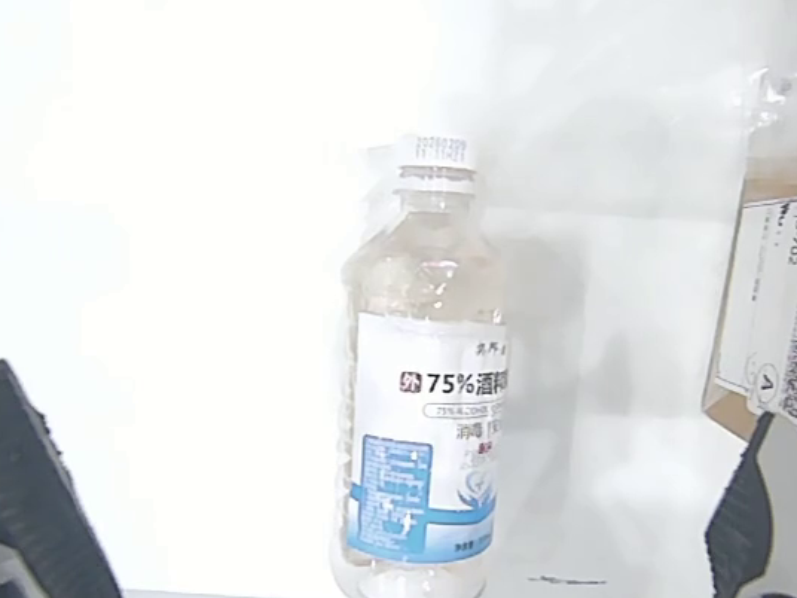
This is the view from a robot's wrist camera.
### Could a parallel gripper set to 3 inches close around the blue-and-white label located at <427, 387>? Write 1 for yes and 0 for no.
1

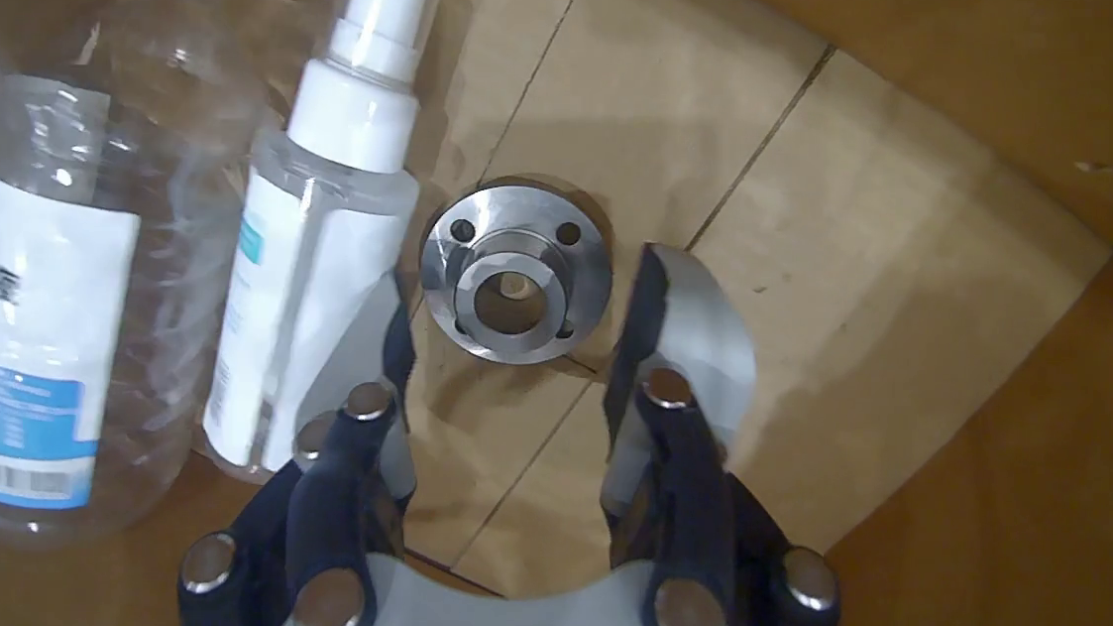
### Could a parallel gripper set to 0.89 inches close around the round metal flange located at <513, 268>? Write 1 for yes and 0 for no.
0

